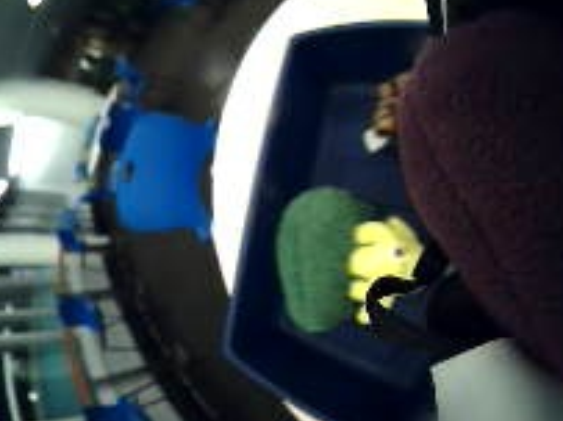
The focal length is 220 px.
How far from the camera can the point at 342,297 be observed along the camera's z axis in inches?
8.05

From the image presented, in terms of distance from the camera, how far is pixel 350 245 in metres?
0.205

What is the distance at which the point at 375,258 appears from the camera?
17.4 centimetres

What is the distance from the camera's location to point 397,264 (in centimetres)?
16.7
